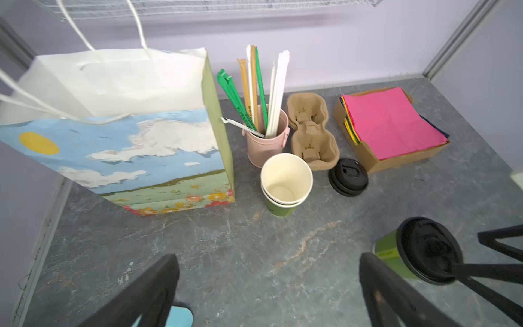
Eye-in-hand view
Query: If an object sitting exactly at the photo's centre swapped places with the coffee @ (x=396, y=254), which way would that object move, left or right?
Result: Right.
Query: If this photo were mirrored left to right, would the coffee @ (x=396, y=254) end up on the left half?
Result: Yes.
